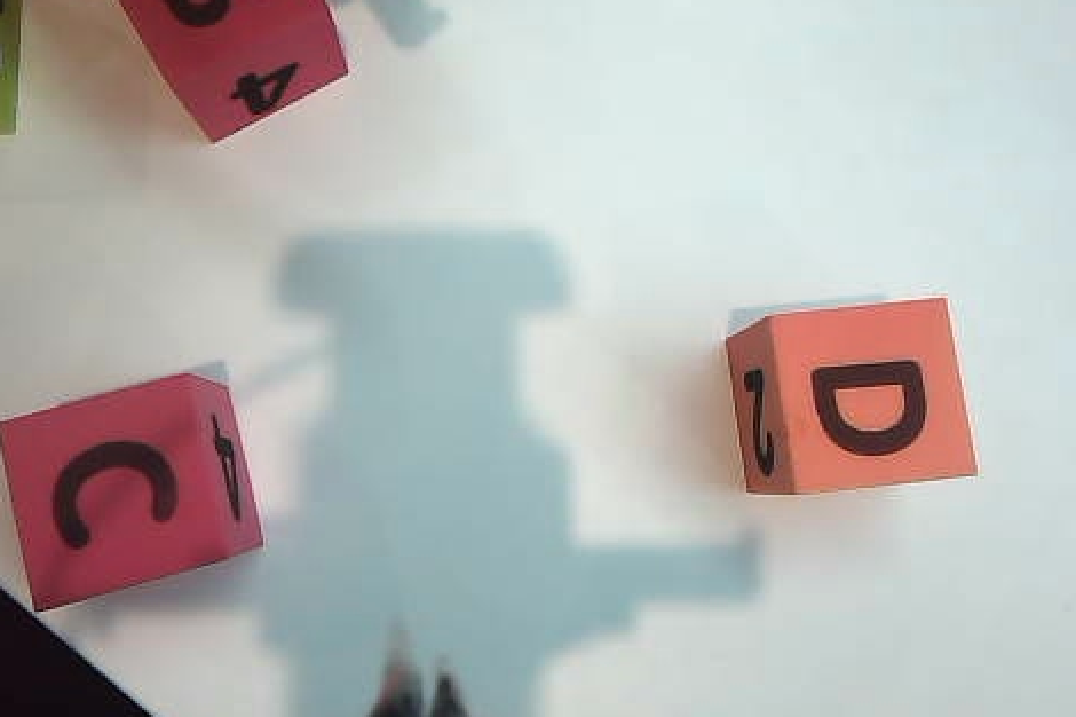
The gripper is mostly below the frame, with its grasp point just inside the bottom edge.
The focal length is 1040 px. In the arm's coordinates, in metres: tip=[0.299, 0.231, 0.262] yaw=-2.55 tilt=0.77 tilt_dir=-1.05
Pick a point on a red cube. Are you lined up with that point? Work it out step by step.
Red cube: at (225, 8)
Where the gripper would land if lowered straight down: (449, 577)
Offset right in the image ~ -0.070 m
Offset up in the image ~ 0.160 m
Image right, in the arm's axes = (cos(yaw), sin(yaw)) = (cos(-2.55), sin(-2.55)) = (-0.830, -0.558)
Image up, in the arm's axes = (-sin(yaw), cos(yaw)) = (0.558, -0.830)
Move = offset right * image right + offset up * image up = -0.070 * (-0.830, -0.558) + 0.160 * (0.558, -0.830) = (0.147, -0.094) m
New position = tip + move = (0.299, 0.231) + (0.147, -0.094) = (0.446, 0.137) m
Length of the move = sqrt(0.147**2 + (-0.094)**2) = 0.174 m
Lined up (within 0.02 m)? 0.174 >= 0.02, so no
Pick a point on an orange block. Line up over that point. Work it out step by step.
Orange block: at (845, 392)
Where the gripper would land if lowered straight down: (449, 577)
Offset right in the image ~ 0.109 m
Offset up in the image ~ 0.055 m
Image right, in the arm's axes = (cos(yaw), sin(yaw)) = (cos(-2.55), sin(-2.55)) = (-0.830, -0.558)
Image up, in the arm's axes = (-sin(yaw), cos(yaw)) = (0.558, -0.830)
Move = offset right * image right + offset up * image up = 0.109 * (-0.830, -0.558) + 0.055 * (0.558, -0.830) = (-0.060, -0.106) m
New position = tip + move = (0.299, 0.231) + (-0.060, -0.106) = (0.239, 0.125) m
Length of the move = sqrt((-0.060)**2 + (-0.106)**2) = 0.122 m
Already lined up (within 0.02 m)? 0.122 >= 0.02, so no
